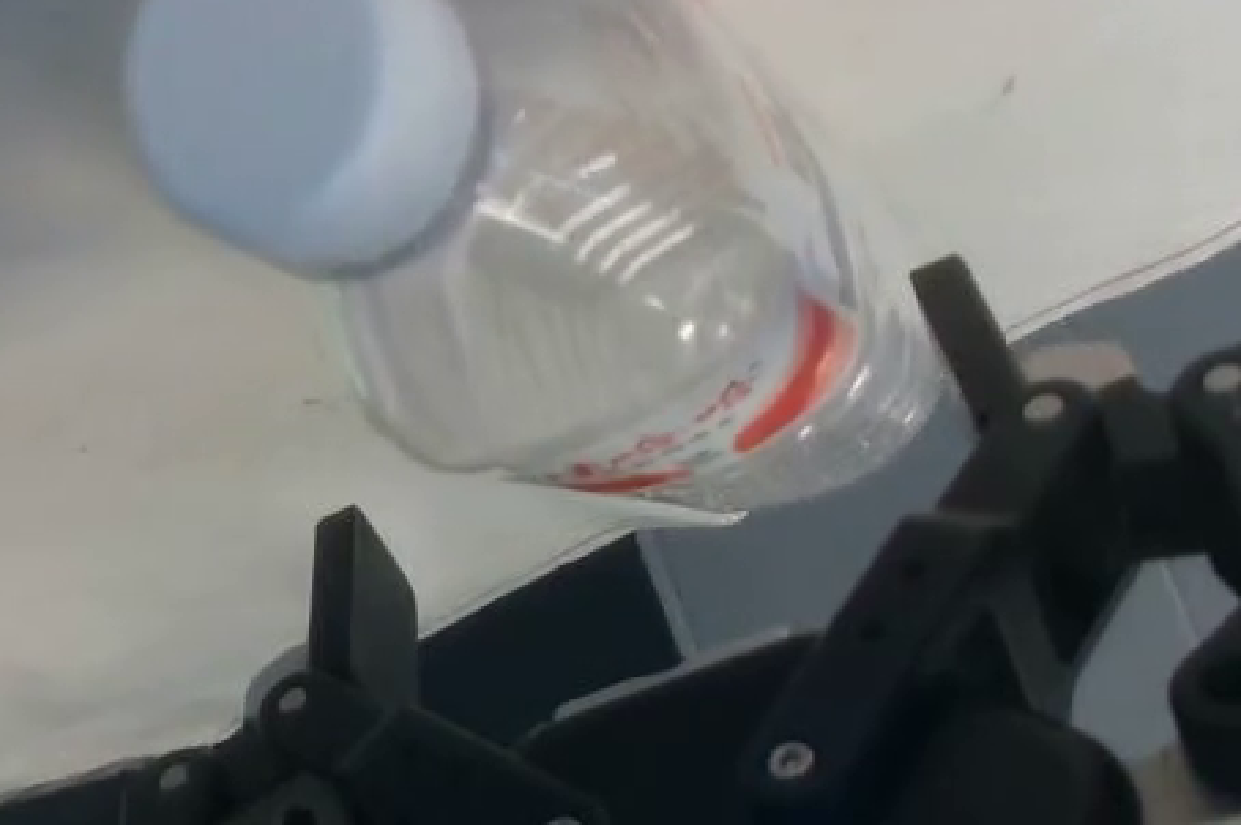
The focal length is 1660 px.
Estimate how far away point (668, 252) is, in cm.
19.2
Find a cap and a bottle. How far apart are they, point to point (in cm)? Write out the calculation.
Cap: at (302, 86), depth ≈ 15.3 cm
Bottle: at (610, 285), depth ≈ 18.9 cm
Gap in the image plane ≈ 3.4 cm
Depth gap = 18.9 − 15.3 = 3.6 cm
Distance = √(gap in the image plane² + depth gap²) = √(3.4² + 3.6²) = 5.0 cm
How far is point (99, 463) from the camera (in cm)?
36.6
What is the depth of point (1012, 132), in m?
0.370
